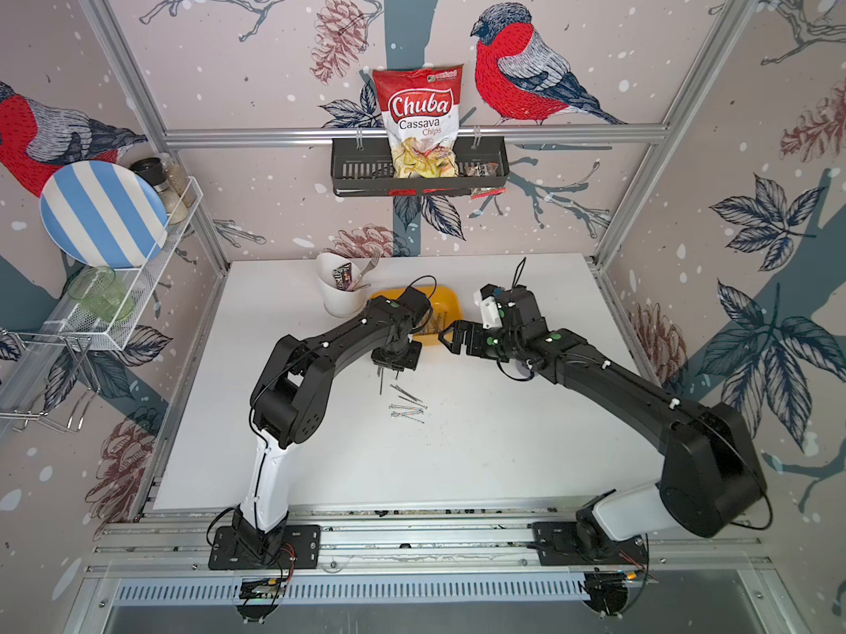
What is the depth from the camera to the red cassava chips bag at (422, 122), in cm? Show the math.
Opposite edges: (385, 125), (459, 120)
Real span ≈ 15.8 cm
Span in pixels = √((459 - 385)² + (125 - 120)²) = 74 px
Focal length ≈ 400 px
Distance from the camera = focal length × real span / span in pixels = 400 × 15.8 / 74 = 85.4 cm
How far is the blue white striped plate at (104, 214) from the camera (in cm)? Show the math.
Opposite edges: (96, 266), (113, 163)
Real span ≈ 19.8 cm
Span in pixels = √((113 - 96)² + (266 - 163)²) = 104 px
Distance from the camera = focal length × real span / span in pixels = 400 × 19.8 / 104 = 76.2 cm
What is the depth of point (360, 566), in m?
0.74
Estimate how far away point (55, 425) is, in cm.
59.6
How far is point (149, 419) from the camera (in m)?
0.92
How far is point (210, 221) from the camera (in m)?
1.16
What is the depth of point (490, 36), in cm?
82.7
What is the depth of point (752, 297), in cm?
75.6
